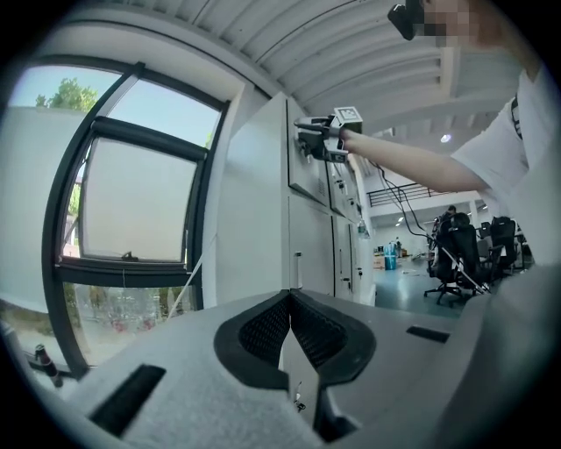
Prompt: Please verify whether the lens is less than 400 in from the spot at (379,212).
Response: yep

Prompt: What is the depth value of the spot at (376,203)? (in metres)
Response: 5.51 m

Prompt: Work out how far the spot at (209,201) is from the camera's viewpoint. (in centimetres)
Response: 76 cm

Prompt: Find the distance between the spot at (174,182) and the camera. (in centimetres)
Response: 75 cm

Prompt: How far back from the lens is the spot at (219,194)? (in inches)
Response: 25 in

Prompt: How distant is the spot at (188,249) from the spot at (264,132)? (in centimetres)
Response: 76 cm

